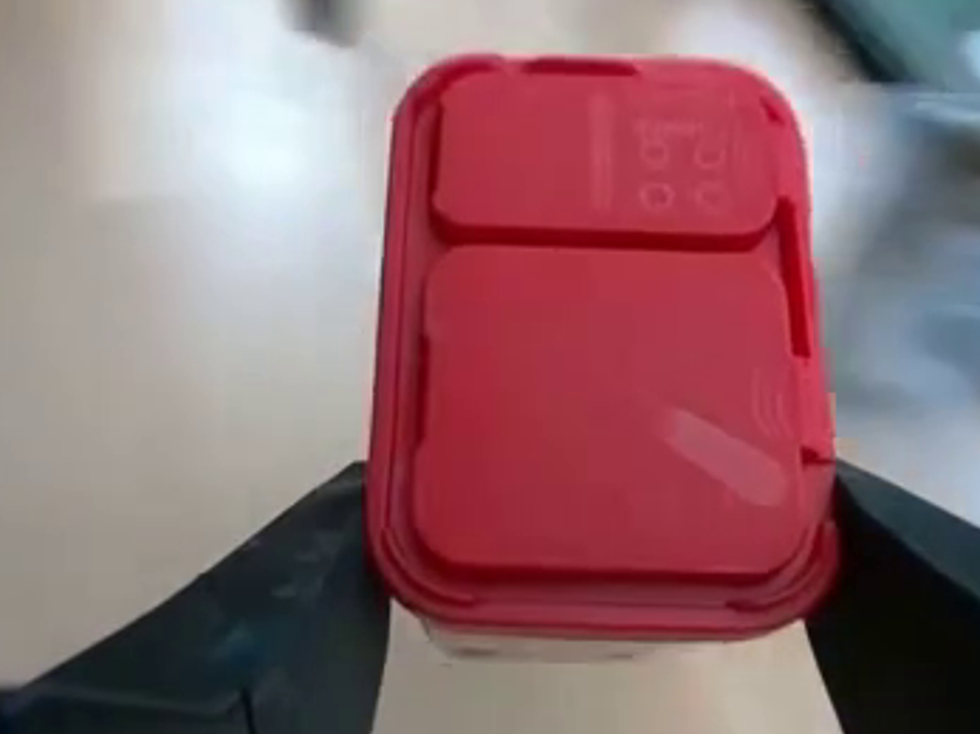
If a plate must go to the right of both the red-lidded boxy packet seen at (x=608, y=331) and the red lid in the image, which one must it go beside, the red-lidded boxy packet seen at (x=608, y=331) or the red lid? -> The red-lidded boxy packet
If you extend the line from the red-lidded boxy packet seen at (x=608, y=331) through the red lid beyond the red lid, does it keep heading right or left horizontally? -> Left
